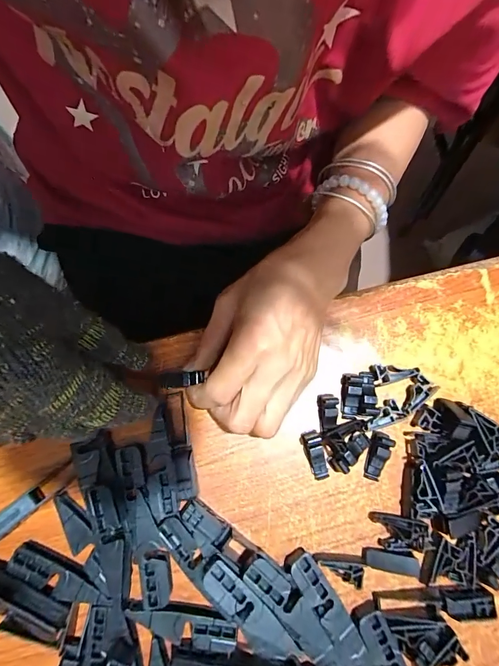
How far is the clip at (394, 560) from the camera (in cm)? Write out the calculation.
Opposite edges: (361, 555), (420, 568)
Actual size: about 3.7 cm
Apparent size = sqrt((420 - 361)^2 + (568 - 555)^2) = 60 px
Focal length: about 340 px
Distance = focal length * actual size / apparent size = 340 * 3.7 / 60 = 21.0 cm
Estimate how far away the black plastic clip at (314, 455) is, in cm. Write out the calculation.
Opposite edges: (308, 432), (324, 479)
Actual size: about 3.3 cm
Apparent size = sqrt((324 - 308)^2 + (479 - 432)^2) = 50 px
Distance = focal length * actual size / apparent size = 340 * 3.3 / 50 = 22.4 cm
